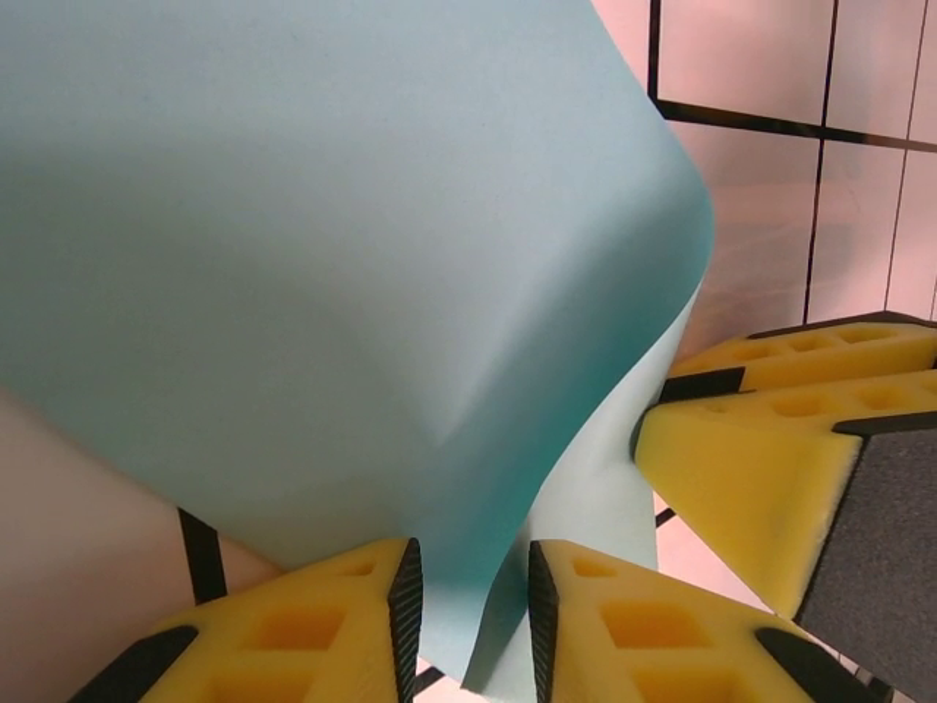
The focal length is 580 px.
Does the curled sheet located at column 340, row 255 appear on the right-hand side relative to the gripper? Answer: No
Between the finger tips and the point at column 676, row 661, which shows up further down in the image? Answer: The point at column 676, row 661
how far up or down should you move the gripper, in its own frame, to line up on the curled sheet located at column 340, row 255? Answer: 49 millimetres up
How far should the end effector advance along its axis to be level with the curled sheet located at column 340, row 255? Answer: 8 millimetres
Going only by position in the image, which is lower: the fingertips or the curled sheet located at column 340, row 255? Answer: The fingertips
